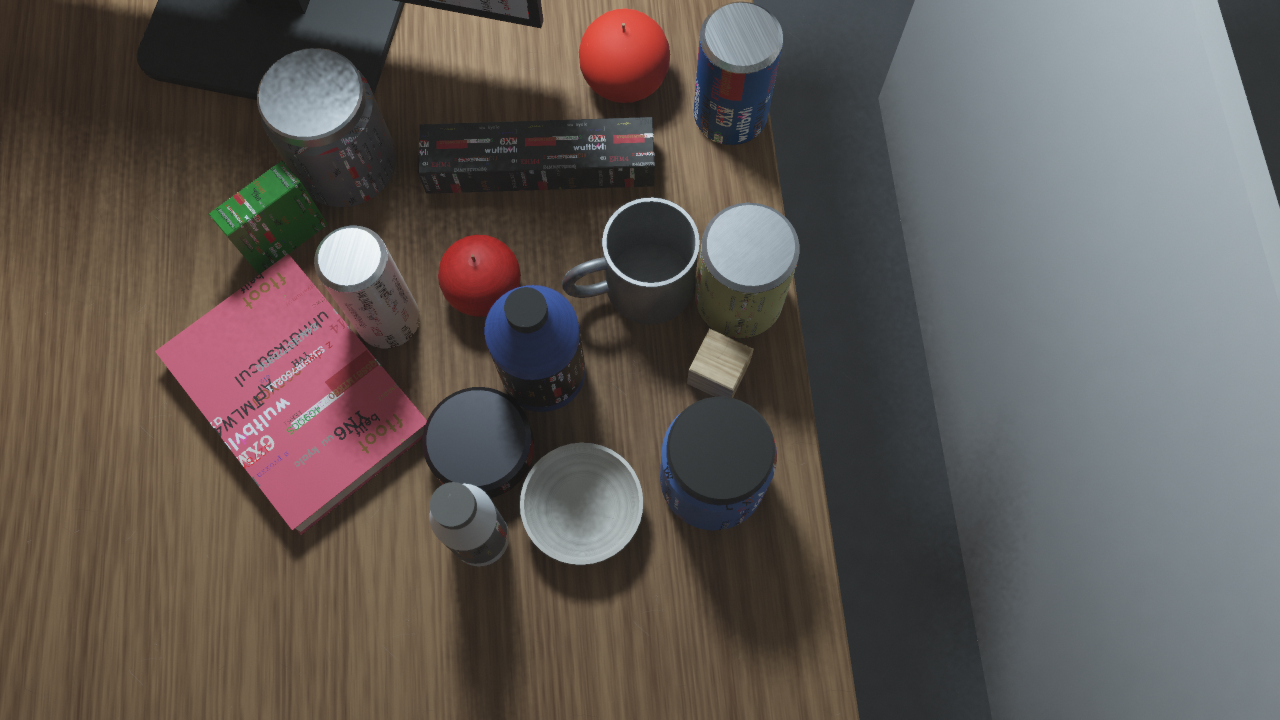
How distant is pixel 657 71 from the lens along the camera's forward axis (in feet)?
3.132

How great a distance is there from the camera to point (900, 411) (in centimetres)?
163.7

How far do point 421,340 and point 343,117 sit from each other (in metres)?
0.190

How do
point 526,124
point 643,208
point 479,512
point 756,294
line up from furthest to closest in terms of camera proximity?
point 526,124, point 643,208, point 756,294, point 479,512

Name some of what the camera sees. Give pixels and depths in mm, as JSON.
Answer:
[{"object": "bottle", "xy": [536, 347], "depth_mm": 802}, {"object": "can", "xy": [479, 440], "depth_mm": 870}]

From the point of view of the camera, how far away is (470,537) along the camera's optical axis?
30.56 inches

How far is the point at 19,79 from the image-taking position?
1012 mm

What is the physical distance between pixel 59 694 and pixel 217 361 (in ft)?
0.904

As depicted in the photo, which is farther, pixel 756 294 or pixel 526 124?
pixel 526 124

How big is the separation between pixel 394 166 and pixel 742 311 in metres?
0.337

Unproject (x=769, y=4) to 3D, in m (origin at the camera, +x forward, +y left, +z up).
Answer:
(1.856, -0.215, 0.589)

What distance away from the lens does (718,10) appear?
0.889 meters

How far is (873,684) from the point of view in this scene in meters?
1.518

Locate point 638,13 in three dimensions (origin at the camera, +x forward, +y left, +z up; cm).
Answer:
(95.5, 0.1, 29.5)

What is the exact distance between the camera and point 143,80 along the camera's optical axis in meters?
1.011

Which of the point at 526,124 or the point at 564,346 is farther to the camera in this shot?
the point at 526,124

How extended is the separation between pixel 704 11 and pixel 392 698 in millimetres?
654

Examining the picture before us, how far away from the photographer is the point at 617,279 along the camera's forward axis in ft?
2.855
